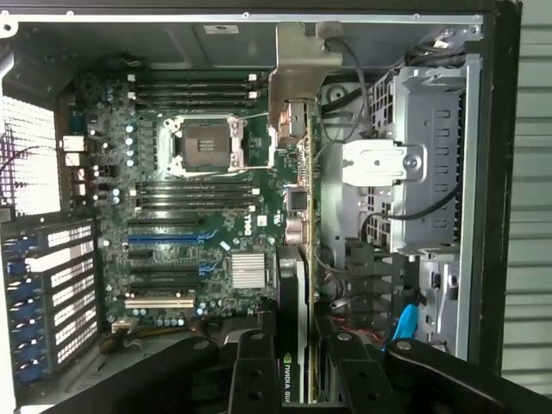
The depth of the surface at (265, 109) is 42 centimetres.
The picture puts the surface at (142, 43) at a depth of 34 centimetres.
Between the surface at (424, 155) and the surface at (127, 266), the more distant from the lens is the surface at (127, 266).
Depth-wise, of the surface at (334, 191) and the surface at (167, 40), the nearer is the surface at (167, 40).
